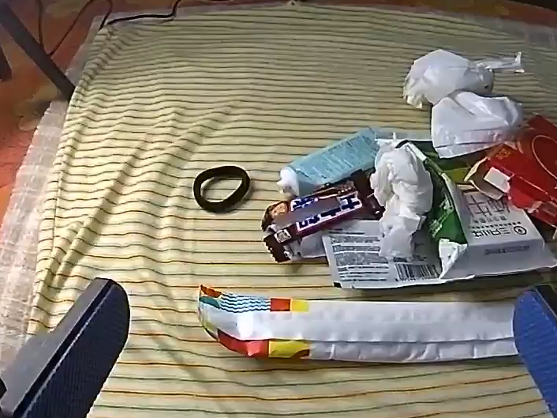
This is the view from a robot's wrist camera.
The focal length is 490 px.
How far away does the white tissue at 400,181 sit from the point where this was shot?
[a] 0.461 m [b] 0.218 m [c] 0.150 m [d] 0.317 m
[d] 0.317 m
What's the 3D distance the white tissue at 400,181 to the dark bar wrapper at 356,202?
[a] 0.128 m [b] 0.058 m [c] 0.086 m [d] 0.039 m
[d] 0.039 m
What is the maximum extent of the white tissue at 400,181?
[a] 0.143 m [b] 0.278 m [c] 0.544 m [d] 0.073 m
[d] 0.073 m
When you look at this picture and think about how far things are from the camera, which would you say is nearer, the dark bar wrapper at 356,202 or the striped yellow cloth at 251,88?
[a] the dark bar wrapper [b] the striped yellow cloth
[a] the dark bar wrapper
